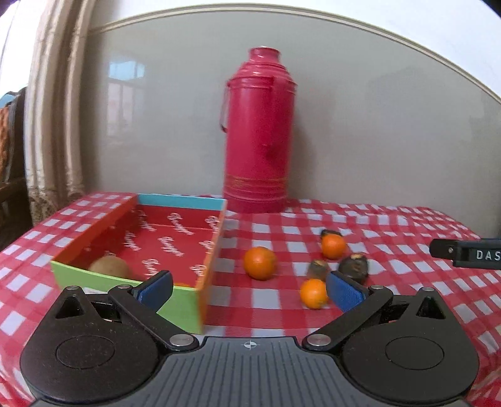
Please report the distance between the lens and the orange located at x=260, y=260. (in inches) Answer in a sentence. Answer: From where the picture was taken, the orange located at x=260, y=260 is about 10.9 in away.
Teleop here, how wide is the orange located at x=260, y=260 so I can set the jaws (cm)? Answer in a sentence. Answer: To grasp the orange located at x=260, y=260, the gripper must open about 4.0 cm.
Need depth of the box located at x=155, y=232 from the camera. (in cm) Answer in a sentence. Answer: Along the camera's viewing axis, the box located at x=155, y=232 is 37.8 cm out.
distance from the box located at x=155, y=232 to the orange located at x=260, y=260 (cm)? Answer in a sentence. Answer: In the real scene, the box located at x=155, y=232 and the orange located at x=260, y=260 are separated by 20.3 cm, point to point.
